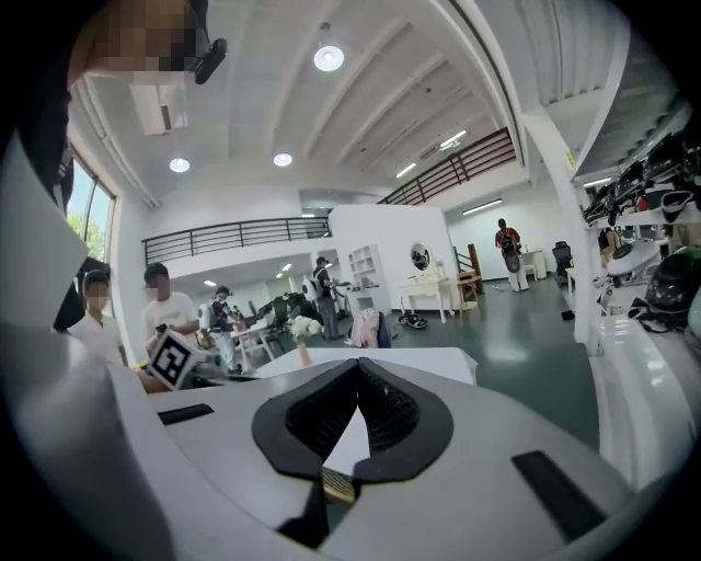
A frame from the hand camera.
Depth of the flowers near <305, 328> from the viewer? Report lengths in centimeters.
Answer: 84.0
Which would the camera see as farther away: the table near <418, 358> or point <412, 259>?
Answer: point <412, 259>
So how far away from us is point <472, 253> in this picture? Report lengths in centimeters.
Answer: 363.4
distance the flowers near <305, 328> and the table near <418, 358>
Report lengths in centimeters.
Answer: 59.7
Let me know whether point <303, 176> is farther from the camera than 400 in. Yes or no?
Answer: no
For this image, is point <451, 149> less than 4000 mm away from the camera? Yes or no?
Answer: no
